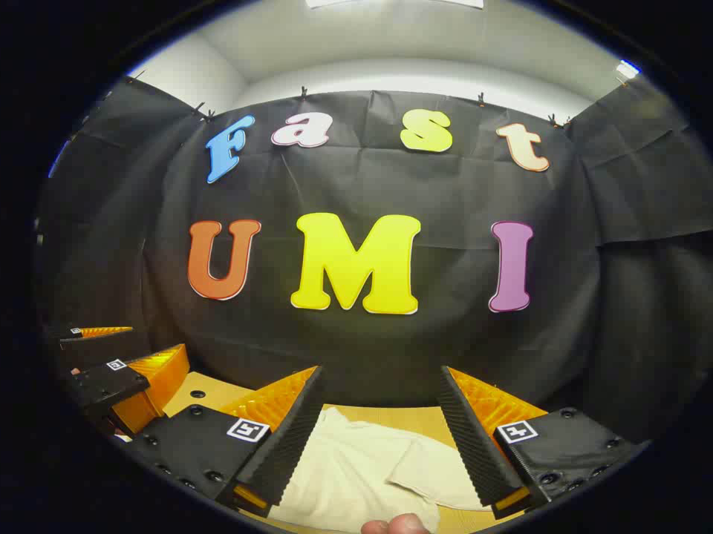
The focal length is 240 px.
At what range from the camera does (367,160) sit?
694mm

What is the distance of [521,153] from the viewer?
2.092 feet

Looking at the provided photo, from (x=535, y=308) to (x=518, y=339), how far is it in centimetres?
11.9

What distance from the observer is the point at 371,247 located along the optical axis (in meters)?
0.642

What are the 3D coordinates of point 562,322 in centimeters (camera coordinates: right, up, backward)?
(66.0, -20.4, -53.3)

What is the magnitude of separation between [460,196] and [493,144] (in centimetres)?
32.5

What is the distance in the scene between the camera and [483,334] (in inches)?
22.99

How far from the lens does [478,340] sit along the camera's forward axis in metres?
0.585

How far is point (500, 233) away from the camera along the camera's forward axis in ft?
1.967

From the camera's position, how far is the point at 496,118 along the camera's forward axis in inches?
26.48

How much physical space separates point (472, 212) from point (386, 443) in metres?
0.746

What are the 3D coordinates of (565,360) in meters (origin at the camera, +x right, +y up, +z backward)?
(0.697, -0.359, -0.508)

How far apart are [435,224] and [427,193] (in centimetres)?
11.4

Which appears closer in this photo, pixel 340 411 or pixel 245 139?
pixel 340 411

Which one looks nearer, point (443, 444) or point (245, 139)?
point (443, 444)

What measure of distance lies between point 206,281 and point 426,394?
82.6cm

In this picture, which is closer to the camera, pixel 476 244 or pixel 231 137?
pixel 476 244

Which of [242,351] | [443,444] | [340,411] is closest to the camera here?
[443,444]

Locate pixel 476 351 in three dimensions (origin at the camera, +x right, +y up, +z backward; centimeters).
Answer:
(34.1, -27.7, -58.3)

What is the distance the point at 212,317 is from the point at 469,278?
2.725 feet

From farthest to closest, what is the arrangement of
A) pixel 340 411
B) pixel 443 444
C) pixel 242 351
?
pixel 242 351, pixel 340 411, pixel 443 444

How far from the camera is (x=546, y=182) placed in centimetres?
60.3

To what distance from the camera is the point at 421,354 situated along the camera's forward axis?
0.603 metres
